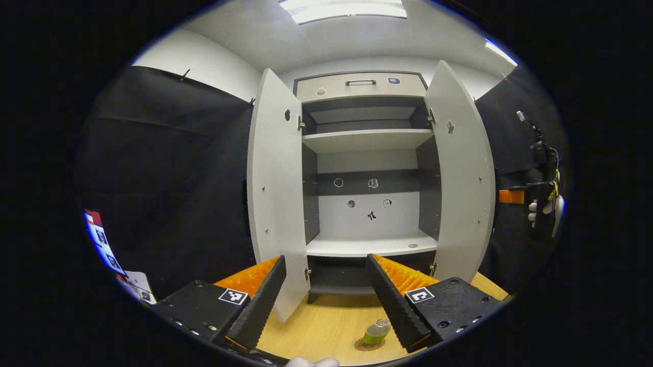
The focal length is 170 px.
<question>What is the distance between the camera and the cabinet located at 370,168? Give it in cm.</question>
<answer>74.1cm</answer>
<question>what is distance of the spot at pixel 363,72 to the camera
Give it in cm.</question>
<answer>48.1cm</answer>
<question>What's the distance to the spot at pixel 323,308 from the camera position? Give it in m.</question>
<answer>0.528m</answer>
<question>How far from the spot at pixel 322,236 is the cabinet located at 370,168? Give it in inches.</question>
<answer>16.5in</answer>
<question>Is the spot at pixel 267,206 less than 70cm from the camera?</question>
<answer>yes</answer>
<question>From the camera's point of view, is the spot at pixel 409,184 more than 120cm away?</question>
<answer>no</answer>
